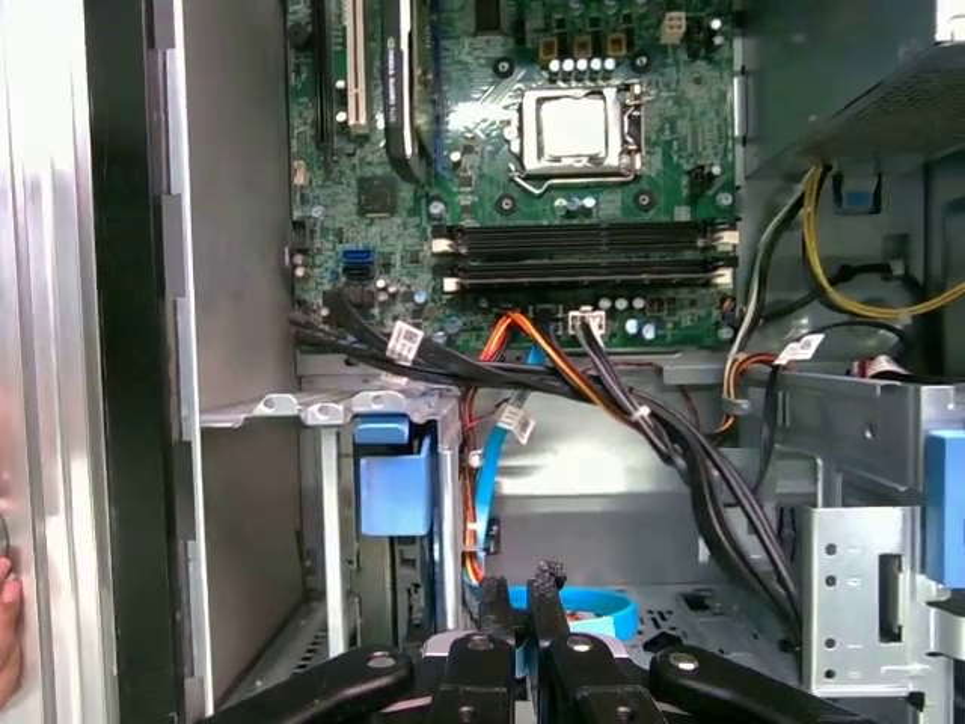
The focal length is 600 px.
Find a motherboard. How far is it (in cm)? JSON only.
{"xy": [501, 154], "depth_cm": 32.5}
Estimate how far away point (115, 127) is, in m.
0.175
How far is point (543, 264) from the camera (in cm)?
31.7
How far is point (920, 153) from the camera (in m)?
0.291
